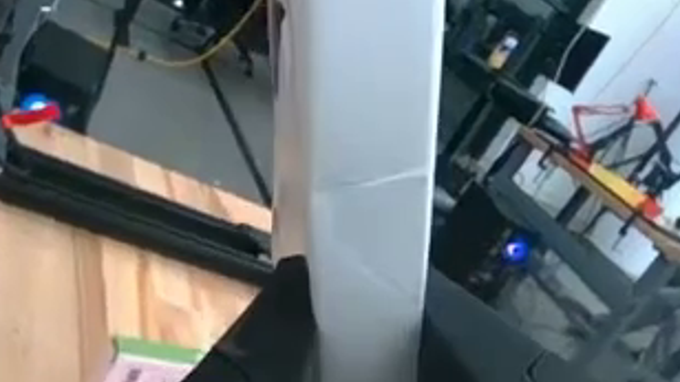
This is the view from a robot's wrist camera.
I'm trying to figure out if point (464, 56) or point (389, 281) is closer to the camera. Which?
Point (389, 281)
When you look at this picture and think about how far things are from the camera, which would you say is nearer, point (645, 69) or point (665, 193)?
Point (665, 193)
Checking: how far is point (656, 3) from my camera right now?
4.81 metres
What's the range from the camera to point (451, 235)?
3.67 metres
Point (67, 93) is how far from the camera?
1.88 metres
